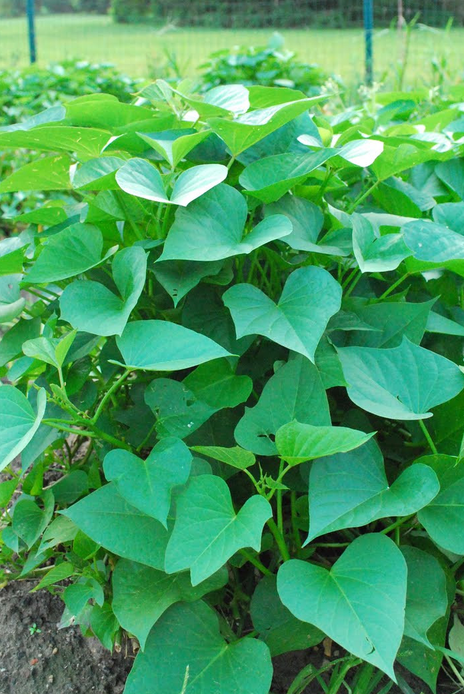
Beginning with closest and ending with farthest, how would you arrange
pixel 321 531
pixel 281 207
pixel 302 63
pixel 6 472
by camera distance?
pixel 321 531 < pixel 281 207 < pixel 6 472 < pixel 302 63

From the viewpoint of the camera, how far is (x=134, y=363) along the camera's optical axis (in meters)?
0.78

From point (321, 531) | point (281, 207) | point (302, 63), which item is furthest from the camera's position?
point (302, 63)

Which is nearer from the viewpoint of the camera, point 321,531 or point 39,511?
point 321,531

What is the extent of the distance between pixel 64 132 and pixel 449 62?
4.50m

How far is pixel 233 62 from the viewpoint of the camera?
3.96m

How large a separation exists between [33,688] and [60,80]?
3.86 metres

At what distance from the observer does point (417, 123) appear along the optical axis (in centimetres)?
149

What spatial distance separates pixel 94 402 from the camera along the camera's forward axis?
1.00 meters

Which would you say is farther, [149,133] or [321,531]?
[149,133]

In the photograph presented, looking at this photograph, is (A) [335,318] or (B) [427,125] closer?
(A) [335,318]

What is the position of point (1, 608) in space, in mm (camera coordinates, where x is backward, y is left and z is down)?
(-1130, 342, 385)

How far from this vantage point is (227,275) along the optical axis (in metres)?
0.93

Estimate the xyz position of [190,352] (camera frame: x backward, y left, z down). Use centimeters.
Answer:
(-77, 4, 0)

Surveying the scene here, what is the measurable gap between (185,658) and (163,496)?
203 mm

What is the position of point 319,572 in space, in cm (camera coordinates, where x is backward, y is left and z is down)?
(-78, -9, 23)

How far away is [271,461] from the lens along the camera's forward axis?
39.4 inches

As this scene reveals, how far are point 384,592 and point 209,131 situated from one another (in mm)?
560

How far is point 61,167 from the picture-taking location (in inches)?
37.8

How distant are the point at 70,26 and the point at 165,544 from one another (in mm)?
16629

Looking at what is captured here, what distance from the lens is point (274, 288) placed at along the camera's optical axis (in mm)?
1017

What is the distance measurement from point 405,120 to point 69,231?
1100 mm

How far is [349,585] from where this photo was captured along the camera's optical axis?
0.75 metres
